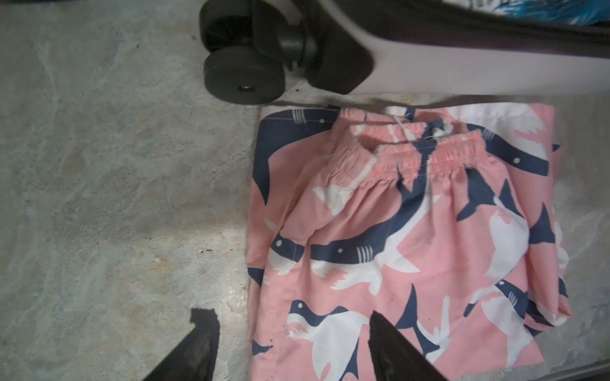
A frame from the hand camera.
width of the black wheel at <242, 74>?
about 2.0 inches
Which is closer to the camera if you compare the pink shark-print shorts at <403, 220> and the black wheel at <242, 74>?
the black wheel
